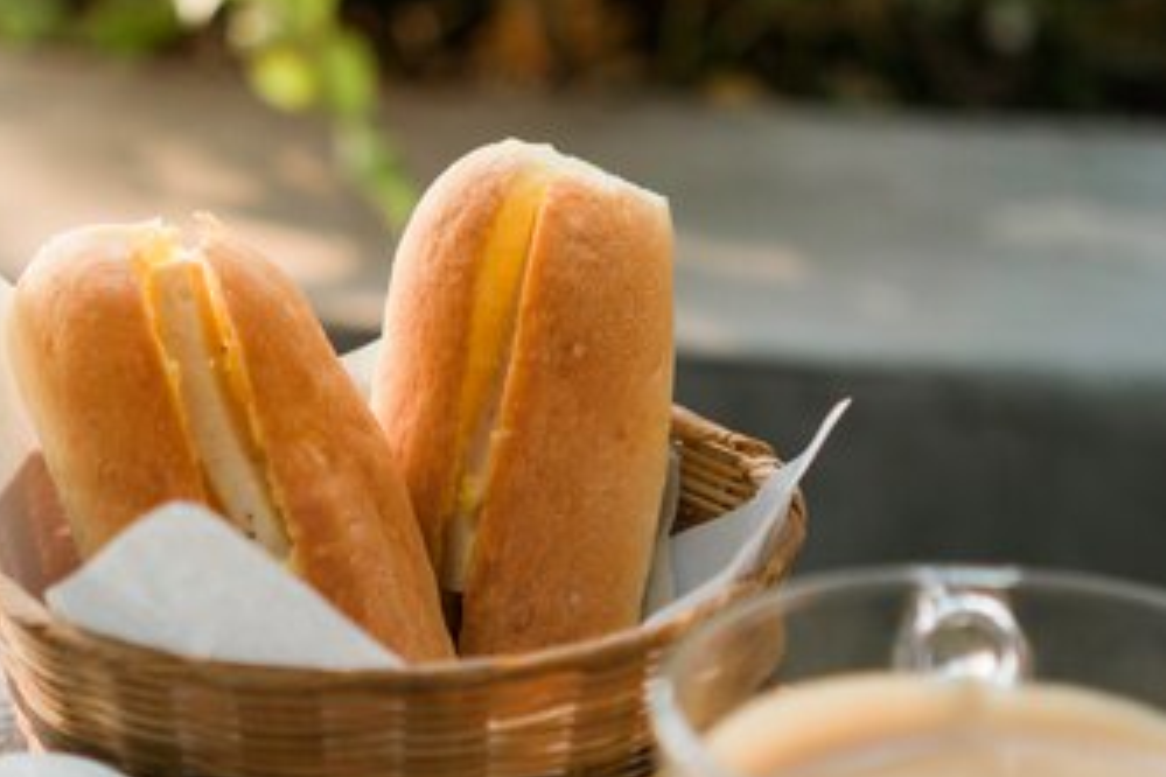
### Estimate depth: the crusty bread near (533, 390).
32.0 inches

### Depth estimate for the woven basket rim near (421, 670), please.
28.7 inches

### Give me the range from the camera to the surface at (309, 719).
28.8 inches

